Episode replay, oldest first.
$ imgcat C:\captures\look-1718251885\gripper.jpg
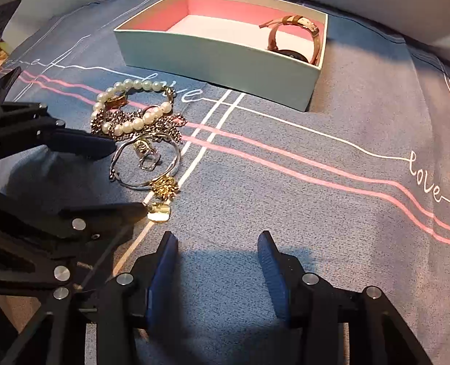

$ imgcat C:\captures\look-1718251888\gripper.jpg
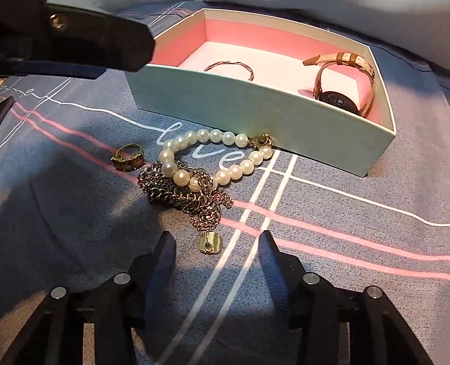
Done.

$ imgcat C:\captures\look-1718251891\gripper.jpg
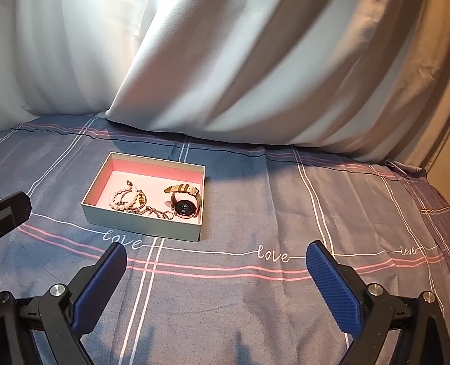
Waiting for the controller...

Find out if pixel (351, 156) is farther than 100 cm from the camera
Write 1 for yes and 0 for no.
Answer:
0
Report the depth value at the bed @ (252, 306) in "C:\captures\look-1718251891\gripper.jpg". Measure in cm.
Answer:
27.7 cm
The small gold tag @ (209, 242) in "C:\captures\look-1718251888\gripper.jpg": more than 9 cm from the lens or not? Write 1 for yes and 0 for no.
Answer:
1
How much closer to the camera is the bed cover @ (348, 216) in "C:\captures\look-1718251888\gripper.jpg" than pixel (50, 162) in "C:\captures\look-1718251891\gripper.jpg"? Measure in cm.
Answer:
29.5 cm
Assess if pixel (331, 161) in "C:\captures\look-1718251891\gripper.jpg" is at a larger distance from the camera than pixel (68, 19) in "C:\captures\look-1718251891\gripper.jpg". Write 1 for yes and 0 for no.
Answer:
1
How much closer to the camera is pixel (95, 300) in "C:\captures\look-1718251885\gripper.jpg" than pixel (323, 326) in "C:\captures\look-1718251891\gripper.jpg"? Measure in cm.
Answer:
19.7 cm
